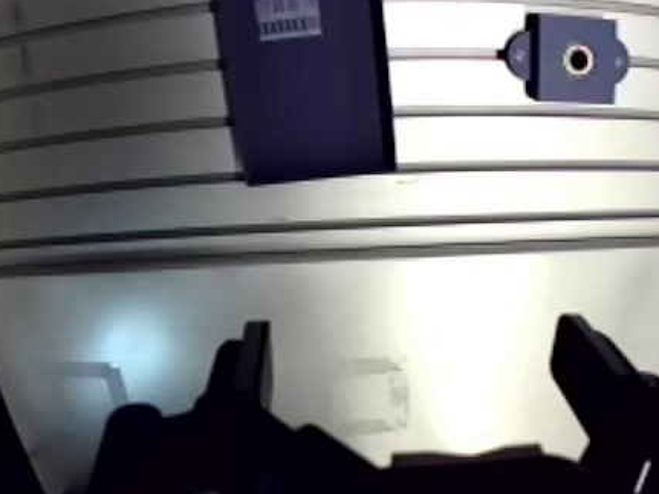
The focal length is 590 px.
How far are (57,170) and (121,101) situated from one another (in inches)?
3.67

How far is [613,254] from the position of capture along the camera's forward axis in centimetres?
53.0

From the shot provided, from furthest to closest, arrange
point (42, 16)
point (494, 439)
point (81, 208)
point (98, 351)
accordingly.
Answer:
point (494, 439) → point (98, 351) → point (81, 208) → point (42, 16)

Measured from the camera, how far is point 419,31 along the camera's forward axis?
1.512ft

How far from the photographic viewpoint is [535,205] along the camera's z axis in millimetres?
522

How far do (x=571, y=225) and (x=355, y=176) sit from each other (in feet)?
0.719

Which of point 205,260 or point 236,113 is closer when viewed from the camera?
point 236,113

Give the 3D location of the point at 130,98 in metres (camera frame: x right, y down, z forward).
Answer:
(-0.171, -0.130, 0.478)

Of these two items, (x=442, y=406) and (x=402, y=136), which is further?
(x=442, y=406)

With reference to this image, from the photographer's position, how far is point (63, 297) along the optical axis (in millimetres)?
538

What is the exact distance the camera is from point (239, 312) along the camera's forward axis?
0.548m

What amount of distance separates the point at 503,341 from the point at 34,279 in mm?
473

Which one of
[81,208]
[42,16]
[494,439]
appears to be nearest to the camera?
[42,16]

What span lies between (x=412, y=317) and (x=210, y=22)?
0.325m

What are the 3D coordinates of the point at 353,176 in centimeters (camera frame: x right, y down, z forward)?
(2.0, -5.8, 48.4)

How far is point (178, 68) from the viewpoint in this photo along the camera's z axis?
47.3 centimetres

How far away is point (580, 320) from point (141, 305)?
46.2 centimetres

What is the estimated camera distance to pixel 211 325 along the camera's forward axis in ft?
1.823

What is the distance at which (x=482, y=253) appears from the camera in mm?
531

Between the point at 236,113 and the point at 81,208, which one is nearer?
the point at 236,113

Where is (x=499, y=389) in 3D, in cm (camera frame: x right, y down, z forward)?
(18.0, 14.9, 59.0)

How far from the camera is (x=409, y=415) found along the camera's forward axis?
0.600m

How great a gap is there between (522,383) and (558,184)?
8.46 inches
